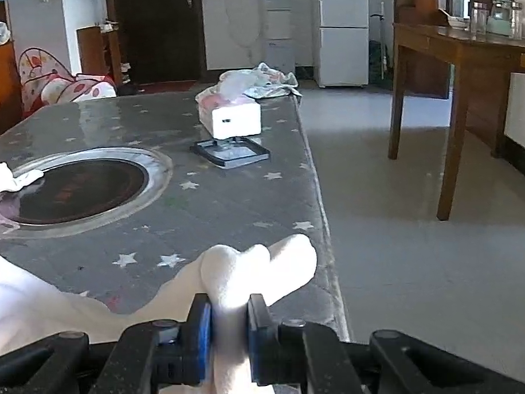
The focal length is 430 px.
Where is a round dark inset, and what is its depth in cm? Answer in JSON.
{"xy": [75, 190], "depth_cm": 59.7}
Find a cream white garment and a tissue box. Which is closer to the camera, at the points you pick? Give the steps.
Cream white garment: pixel (8, 307), depth ≈ 21.3 cm
Tissue box: pixel (225, 118), depth ≈ 71.4 cm
Compare the depths: 21.3 < 71.4
Answer: cream white garment
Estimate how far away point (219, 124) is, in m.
0.715
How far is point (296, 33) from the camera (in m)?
4.186
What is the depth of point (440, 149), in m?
2.470
